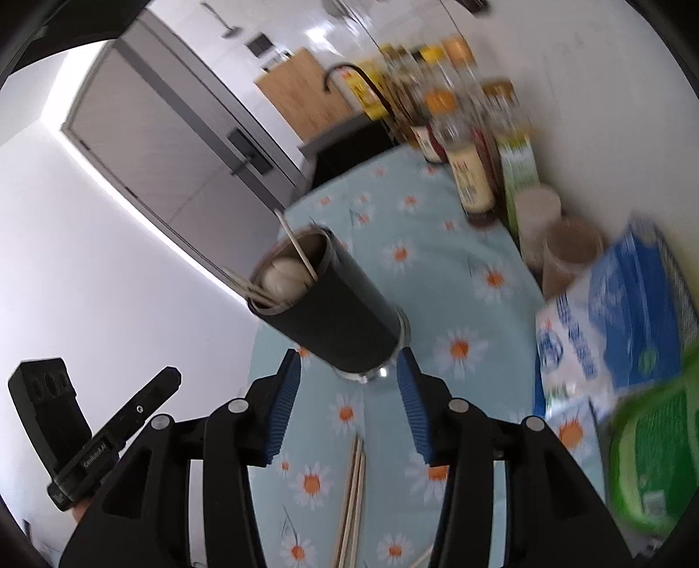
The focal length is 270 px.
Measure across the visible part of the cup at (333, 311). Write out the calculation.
Real size ≈ 9.5 cm
Edges: (308, 349), (362, 271)
Size in pixels = √((362 − 308)² + (349 − 271)²) = 95 px
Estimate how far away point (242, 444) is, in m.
0.061
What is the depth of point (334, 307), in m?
0.233
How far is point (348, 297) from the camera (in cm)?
24.0
